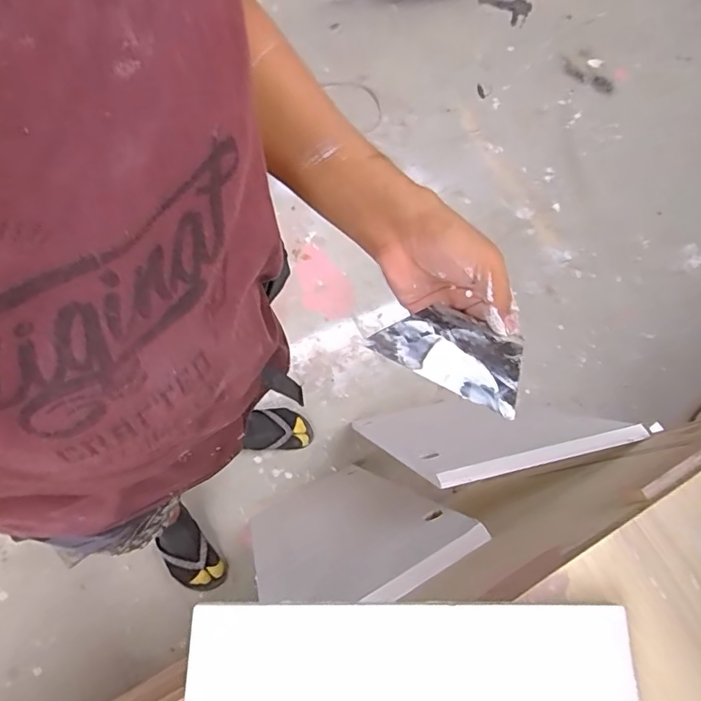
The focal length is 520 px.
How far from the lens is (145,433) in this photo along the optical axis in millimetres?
309

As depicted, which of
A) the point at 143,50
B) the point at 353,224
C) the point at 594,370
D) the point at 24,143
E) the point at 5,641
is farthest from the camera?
the point at 594,370

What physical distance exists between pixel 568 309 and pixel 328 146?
1.297m

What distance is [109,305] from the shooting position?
0.796 feet

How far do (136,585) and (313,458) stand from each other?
502 millimetres

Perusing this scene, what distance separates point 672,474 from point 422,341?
264 millimetres

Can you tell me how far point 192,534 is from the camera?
1224 mm

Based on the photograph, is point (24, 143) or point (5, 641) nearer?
point (24, 143)

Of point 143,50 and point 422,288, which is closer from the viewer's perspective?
point 143,50

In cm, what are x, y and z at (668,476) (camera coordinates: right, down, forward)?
(27.4, 10.8, 45.1)

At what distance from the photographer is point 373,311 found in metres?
1.484

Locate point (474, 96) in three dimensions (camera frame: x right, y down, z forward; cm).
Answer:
(40.0, -81.7, 168.4)

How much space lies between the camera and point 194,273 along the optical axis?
279mm

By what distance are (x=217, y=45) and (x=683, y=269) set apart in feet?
5.338

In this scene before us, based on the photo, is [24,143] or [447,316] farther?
[447,316]

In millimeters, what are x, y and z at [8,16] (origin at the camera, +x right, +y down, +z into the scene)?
(-102, -100, 157)

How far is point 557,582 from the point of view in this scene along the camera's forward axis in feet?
1.297

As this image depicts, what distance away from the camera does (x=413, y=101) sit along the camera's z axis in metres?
1.768

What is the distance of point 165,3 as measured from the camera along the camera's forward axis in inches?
7.94

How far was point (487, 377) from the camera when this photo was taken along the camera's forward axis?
0.352 m

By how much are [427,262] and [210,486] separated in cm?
105.4

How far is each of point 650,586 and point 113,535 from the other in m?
0.544

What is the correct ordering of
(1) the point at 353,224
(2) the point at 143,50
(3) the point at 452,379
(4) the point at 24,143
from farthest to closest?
(1) the point at 353,224 → (3) the point at 452,379 → (2) the point at 143,50 → (4) the point at 24,143
